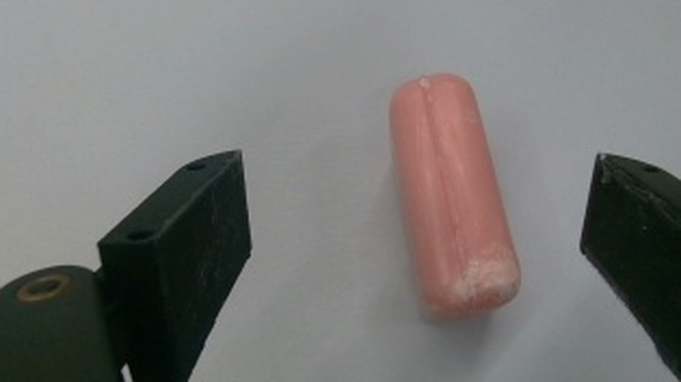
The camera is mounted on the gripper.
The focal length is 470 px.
will need to grip the pink soap bar, how wide is it
(in centimeters) Digits only.
2.9
Find the distance between the pink soap bar and the camera. (in centimeters) Digits only.
13.2
The pink soap bar, length end to end, in centimeters? Digits only.
7.7
